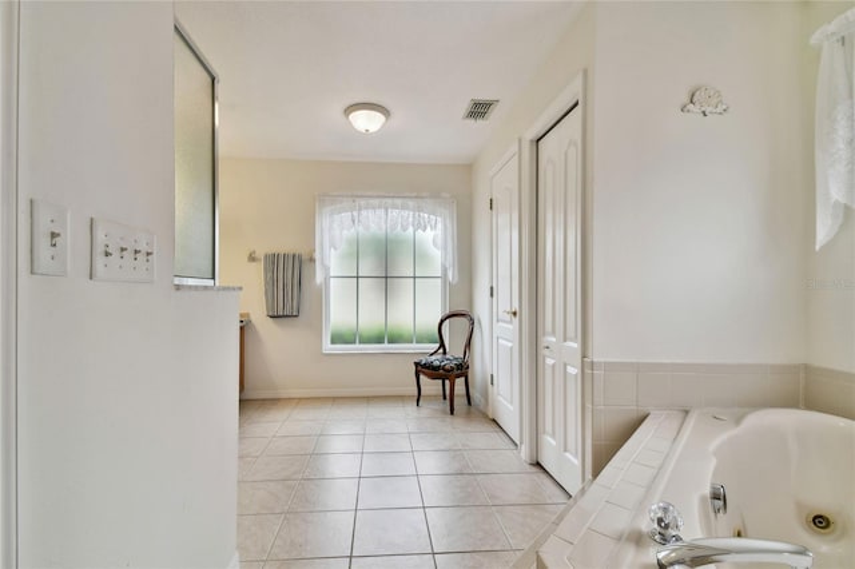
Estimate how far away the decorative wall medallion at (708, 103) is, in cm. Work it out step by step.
Endpoints: (687, 99), (729, 107)
Real size: about 18.9 cm
Apparent size = sqrt((729 - 687)^2 + (107 - 99)^2) = 43 px
Focal length: about 400 px
Distance = focal length * real size / apparent size = 400 * 18.9 / 43 = 175.8 cm
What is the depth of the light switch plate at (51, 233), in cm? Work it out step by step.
Endpoints: (49, 202), (49, 276)
Real size: about 12.5 cm
Apparent size = 276 - 202 = 74 px
Distance = focal length * real size / apparent size = 400 * 12.5 / 74 = 67.6 cm
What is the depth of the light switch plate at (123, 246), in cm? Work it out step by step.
Endpoints: (122, 223), (122, 282)
Real size: about 13.2 cm
Apparent size = 282 - 223 = 59 px
Distance = focal length * real size / apparent size = 400 * 13.2 / 59 = 89.5 cm
